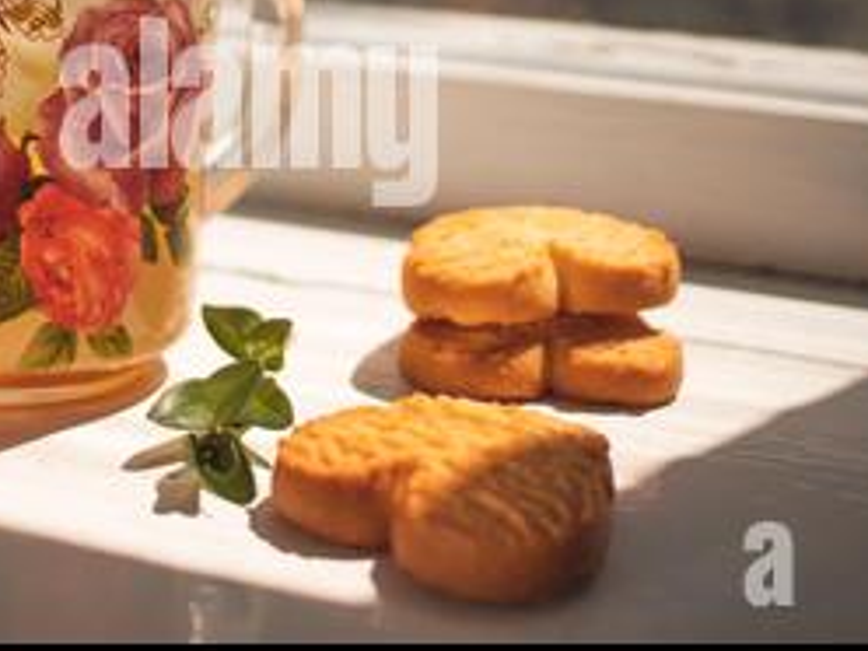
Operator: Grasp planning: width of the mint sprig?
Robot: 0.9in.
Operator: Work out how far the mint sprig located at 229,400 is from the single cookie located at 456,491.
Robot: 2.4in.
